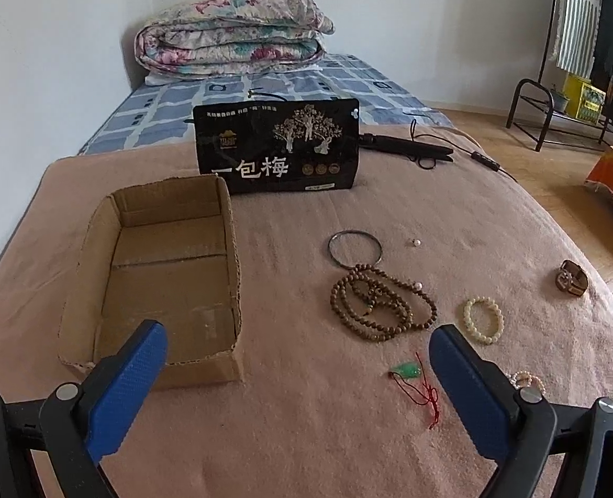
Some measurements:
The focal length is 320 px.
Out of pixel (59, 209) and pixel (385, 340), closest to the camera is pixel (385, 340).
From the camera's viewpoint, the closer of pixel (481, 206) and pixel (121, 421) is pixel (121, 421).
Comparing how far pixel (153, 467) and pixel (478, 226) are from the camera, the farther is pixel (478, 226).
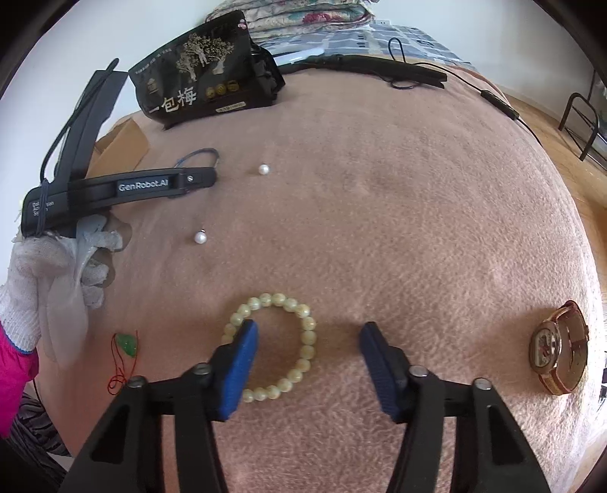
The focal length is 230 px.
Out of pixel (297, 174) and pixel (282, 117), closest to the camera is pixel (297, 174).
From the camera's viewpoint, the closer of pixel (248, 223) and pixel (436, 352) is pixel (436, 352).
Comparing how far pixel (450, 390) and pixel (400, 308) are from the camera, the farther is pixel (400, 308).
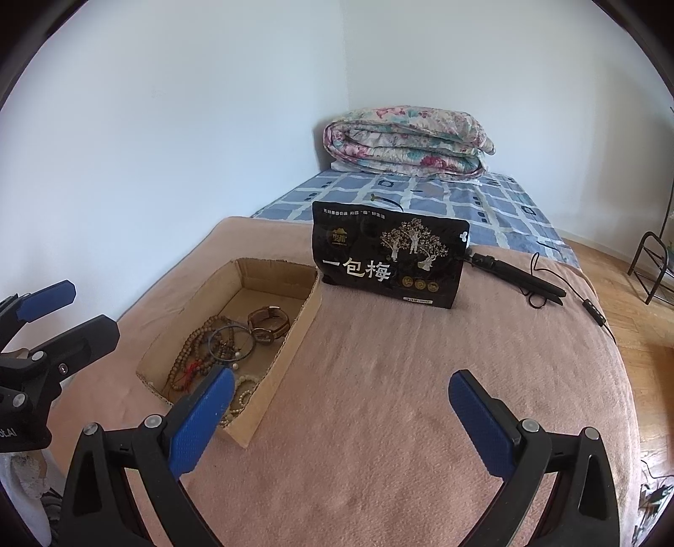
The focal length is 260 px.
Out of pixel (227, 99) and pixel (306, 470), closest to the camera is pixel (306, 470).
From the camera's viewpoint, the closer of pixel (448, 413) and pixel (336, 91) is pixel (448, 413).
Comparing how far pixel (221, 352) and pixel (308, 170) are from the camera, the farther is pixel (308, 170).
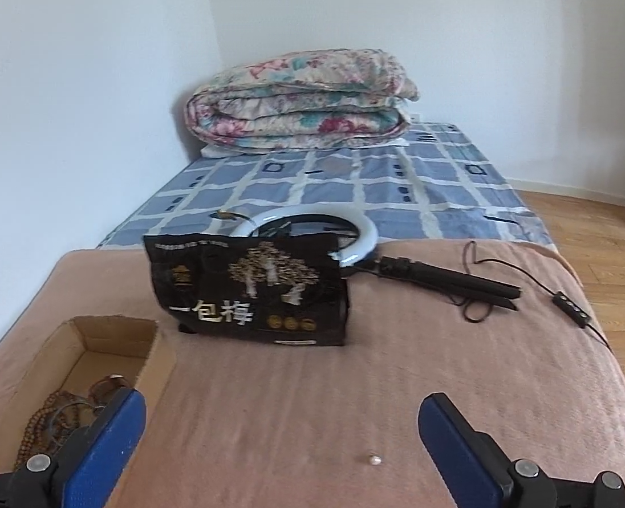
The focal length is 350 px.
Out of pixel (541, 175) and pixel (355, 359), closest to the camera is pixel (355, 359).
From the camera's viewpoint, the closer of pixel (184, 19) and pixel (522, 223) is pixel (522, 223).
Comparing how far pixel (355, 112) and pixel (46, 154) are from the camera, the farther is pixel (355, 112).
